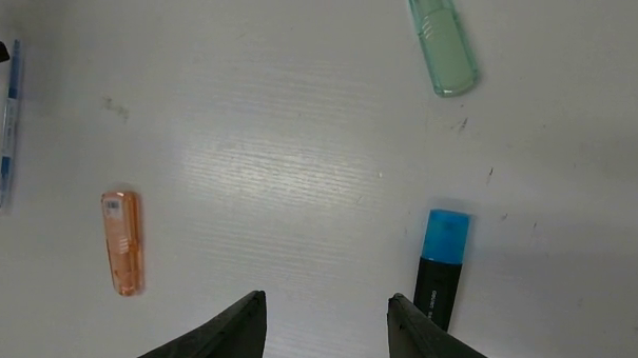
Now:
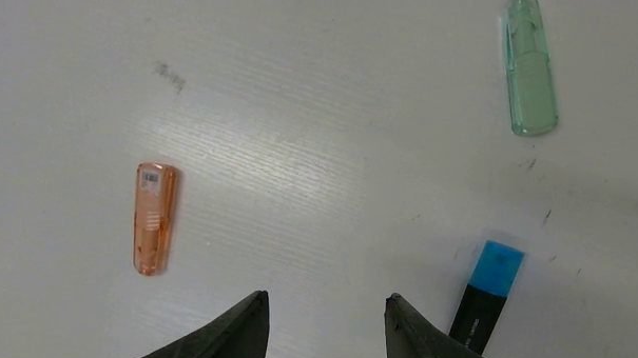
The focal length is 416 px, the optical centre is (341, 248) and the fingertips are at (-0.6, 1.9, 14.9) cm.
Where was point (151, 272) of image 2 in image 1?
[130, 292]
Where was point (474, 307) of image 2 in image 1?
[429, 280]
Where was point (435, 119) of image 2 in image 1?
[359, 98]
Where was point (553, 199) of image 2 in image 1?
[492, 156]
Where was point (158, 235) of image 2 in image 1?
[130, 256]
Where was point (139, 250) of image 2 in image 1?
[116, 273]
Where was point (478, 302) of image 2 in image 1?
[433, 274]
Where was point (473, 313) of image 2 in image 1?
[430, 285]
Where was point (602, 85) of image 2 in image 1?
[518, 29]
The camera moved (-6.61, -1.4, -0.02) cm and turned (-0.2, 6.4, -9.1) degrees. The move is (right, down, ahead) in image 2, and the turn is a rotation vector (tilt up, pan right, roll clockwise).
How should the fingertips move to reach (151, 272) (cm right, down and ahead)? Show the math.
In image 1: (130, 292)
Lens distortion: small
With the camera's turn undone = (130, 292) rotated by (0.2, -6.4, 9.1) degrees = (63, 253)
Parallax in x = 63 - 151 = -88 px
Pixels from centre = 63 - 341 = -278 px
Depth = (focal length × move right - pixels from centre × move ahead) / parallax = (416 × (-6.61) - (-278) × (-0.02)) / (-88) = (-2749.76 - 5.56) / (-88) = -2755.32 / (-88) = 31.3 cm
Right of the camera ≈ -14.5 cm
Down from the camera ≈ 1.8 cm
Offset = (right, down, depth) - fingertips = (-14.5, 1.8, 31.3) - (-0.6, 1.9, 14.9) = (-13.9, -0.1, 16.4) cm
Is that point where the fingertips would close? no
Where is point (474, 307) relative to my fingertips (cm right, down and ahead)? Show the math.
In image 1: (429, 280)
Lens distortion: small
With the camera's turn undone = (429, 280) rotated by (0.2, -6.4, 9.1) degrees = (376, 288)
Parallax in x = 376 - 474 = -98 px
Pixels from centre = 376 - 341 = 35 px
Depth = (focal length × move right - pixels from centre × move ahead) / parallax = (416 × (-6.61) - 35 × (-0.02)) / (-98) = (-2749.76 - (-0.7)) / (-98) = -2749.06 / (-98) = 28.1 cm
Right of the camera = (x - centre x) × depth / focal length = (474 - 341) × 28.1 / 416 = 9.0 cm
Down from the camera = (y - centre y) × depth / focal length = (307 - 248) × 28.1 / 416 = 4.0 cm
Offset = (right, down, depth) - fingertips = (9.0, 4.0, 28.1) - (-0.6, 1.9, 14.9) = (9.6, 2.1, 13.2) cm
Is that point where the fingertips would close? no
